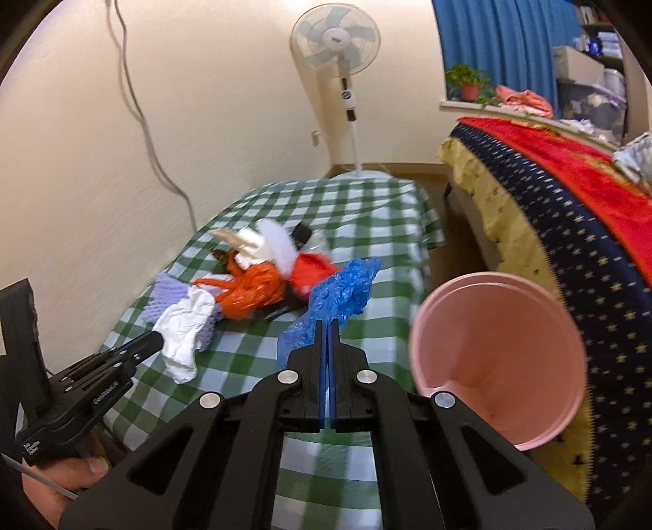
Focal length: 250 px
Tell me the distance from the viewpoint to the surface at (453, 347). Use a full sentence.
Answer:
The range from the camera to the surface at (453, 347) is 37.7 cm.
Check which of the surface at (160, 336) and the crumpled blue plastic bag at pixel (338, 295) is farther from the camera. Use a full sentence.
Answer:
Comparing how far the surface at (160, 336) and the crumpled blue plastic bag at pixel (338, 295) are from the camera, the farther is the surface at (160, 336).
How much distance separates the camera from the pink bin at pixel (501, 359)? Use a full sentence.
Answer:
From the lens, the pink bin at pixel (501, 359) is about 33.7 cm away.
Please verify whether the lens is less than 59 cm from the surface at (272, 346). Yes or no?
Answer:
yes
What's the camera's distance to the surface at (345, 284)? Use a full sentence.
Answer:
The distance from the camera to the surface at (345, 284) is 15.2 cm.
Is the surface at (368, 213) nearer to the camera than the surface at (453, 347), or the other way round? Use a full sentence.
Answer:
Of the two, the surface at (453, 347) and the surface at (368, 213), the one nearest the camera is the surface at (453, 347).
Give an estimate of the distance between the pink bin at pixel (501, 359) and the crumpled blue plastic bag at pixel (338, 295). Use a full sentence.
Answer:
A string stretched from the pink bin at pixel (501, 359) to the crumpled blue plastic bag at pixel (338, 295) would measure 38.4 cm.
